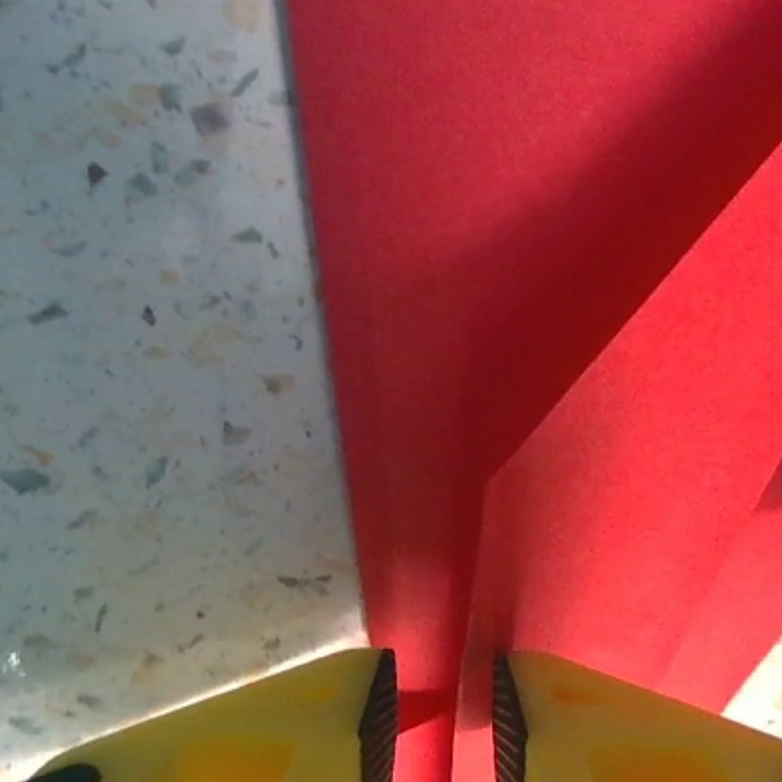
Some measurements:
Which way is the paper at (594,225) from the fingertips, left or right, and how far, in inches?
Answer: 0.7 inches right.
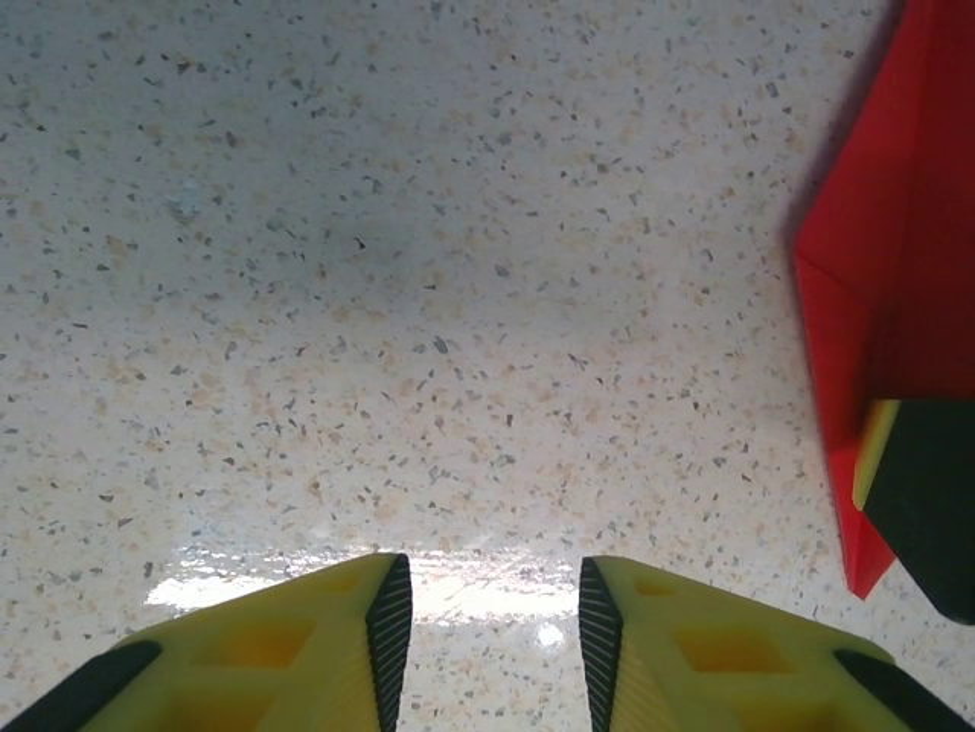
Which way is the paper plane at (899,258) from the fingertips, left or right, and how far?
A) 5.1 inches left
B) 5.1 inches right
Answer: B) 5.1 inches right
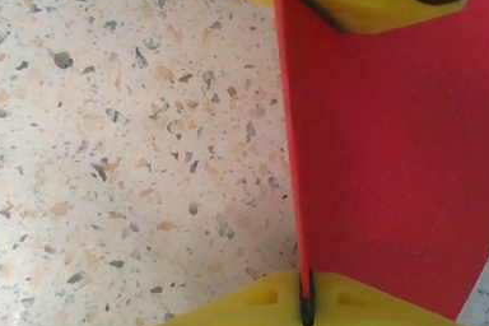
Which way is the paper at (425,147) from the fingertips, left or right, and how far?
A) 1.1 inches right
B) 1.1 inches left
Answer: A) 1.1 inches right
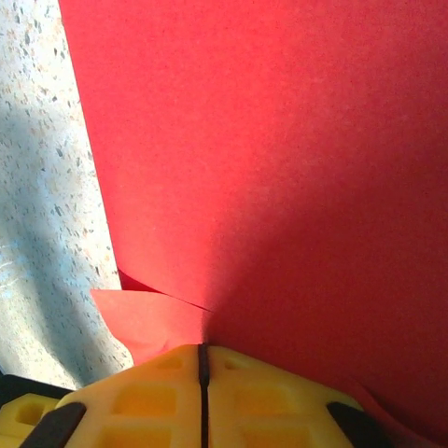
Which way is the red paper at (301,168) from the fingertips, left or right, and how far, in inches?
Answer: 0.6 inches right.
